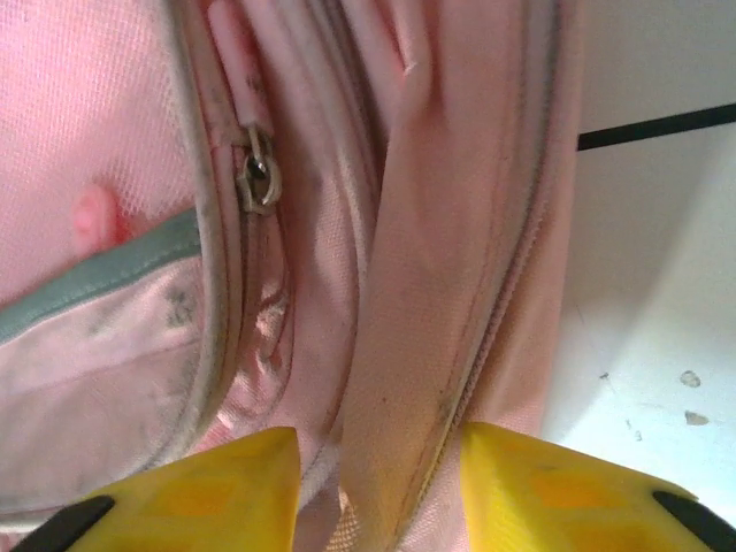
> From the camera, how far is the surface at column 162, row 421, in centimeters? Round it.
Roughly 10 cm
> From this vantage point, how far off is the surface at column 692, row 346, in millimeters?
Roughly 104 mm
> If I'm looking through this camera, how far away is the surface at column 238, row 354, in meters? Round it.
Roughly 0.09 m
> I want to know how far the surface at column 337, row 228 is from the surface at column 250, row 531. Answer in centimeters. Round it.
Roughly 5 cm
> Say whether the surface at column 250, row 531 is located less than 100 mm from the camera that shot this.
Yes
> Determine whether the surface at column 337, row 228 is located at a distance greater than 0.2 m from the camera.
No
